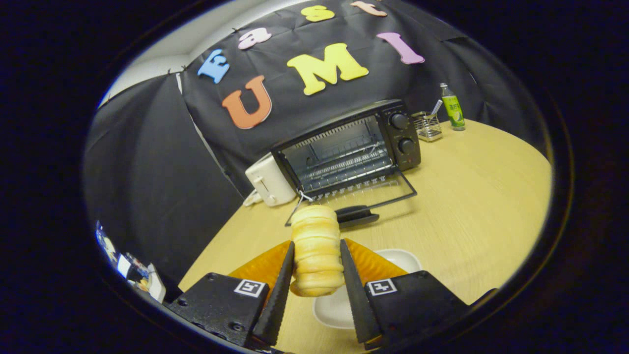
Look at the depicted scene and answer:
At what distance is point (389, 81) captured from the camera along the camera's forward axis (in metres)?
0.542

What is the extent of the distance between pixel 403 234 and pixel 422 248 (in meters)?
0.046

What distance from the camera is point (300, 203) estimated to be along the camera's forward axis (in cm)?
42.9

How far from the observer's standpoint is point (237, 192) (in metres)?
0.918

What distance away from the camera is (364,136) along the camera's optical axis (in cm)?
50.1

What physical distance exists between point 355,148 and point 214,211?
80.0 centimetres

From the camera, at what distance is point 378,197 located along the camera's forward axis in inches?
12.84

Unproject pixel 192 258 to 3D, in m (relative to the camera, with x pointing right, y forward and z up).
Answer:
(-0.628, 0.530, -0.434)

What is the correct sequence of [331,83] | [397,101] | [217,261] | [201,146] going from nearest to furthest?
[397,101] → [217,261] → [331,83] → [201,146]

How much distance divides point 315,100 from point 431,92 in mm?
600

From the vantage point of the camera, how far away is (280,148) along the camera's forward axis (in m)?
0.352

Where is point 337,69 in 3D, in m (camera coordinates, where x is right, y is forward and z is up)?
(0.092, 0.576, 0.621)

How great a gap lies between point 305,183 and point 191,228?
0.694 meters

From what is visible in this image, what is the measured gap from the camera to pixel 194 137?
2.327 ft

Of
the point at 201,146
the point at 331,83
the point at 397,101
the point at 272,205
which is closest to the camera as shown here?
the point at 397,101

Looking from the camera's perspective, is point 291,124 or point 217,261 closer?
point 217,261

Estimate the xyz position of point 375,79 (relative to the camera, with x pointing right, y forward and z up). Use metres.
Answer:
(0.264, 0.556, 0.545)

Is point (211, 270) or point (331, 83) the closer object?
point (211, 270)

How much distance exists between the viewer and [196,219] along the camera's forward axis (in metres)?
0.643

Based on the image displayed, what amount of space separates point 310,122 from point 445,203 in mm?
661

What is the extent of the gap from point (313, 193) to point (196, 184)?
2.322 feet

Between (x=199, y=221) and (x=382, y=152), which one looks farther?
(x=199, y=221)

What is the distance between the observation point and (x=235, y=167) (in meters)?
0.885
